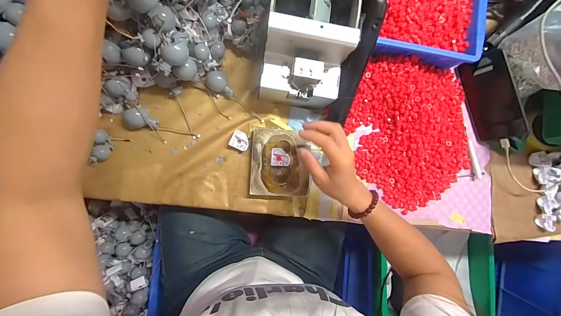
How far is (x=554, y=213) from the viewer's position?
20.56 inches

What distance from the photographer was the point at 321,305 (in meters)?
0.295

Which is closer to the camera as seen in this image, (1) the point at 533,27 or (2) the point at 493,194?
(1) the point at 533,27

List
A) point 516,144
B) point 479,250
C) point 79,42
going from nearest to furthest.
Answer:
1. point 79,42
2. point 516,144
3. point 479,250

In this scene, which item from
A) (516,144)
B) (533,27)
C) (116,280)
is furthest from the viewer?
(116,280)

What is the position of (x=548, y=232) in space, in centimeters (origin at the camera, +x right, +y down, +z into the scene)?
(57.3, 16.0, 52.4)

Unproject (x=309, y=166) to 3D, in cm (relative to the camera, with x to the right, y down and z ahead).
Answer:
(4.0, 1.2, 33.4)

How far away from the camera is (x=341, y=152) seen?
325 mm

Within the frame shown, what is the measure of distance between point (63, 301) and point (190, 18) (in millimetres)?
383

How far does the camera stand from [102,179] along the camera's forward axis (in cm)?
41.4

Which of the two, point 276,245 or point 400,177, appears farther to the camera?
point 276,245

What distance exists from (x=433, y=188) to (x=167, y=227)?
0.535 m

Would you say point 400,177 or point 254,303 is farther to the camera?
point 400,177

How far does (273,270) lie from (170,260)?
0.211 metres

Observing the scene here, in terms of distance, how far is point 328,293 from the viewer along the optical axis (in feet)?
1.045

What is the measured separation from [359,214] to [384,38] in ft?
0.988

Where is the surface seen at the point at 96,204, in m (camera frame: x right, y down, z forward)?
(-0.423, 0.106, 0.561)

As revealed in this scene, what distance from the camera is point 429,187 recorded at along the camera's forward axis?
0.479 meters

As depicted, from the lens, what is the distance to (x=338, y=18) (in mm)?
403

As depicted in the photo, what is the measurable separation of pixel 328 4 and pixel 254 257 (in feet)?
1.524

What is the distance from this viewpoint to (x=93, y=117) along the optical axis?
0.702ft

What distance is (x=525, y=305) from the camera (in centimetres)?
92.1

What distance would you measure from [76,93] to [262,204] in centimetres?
31.9
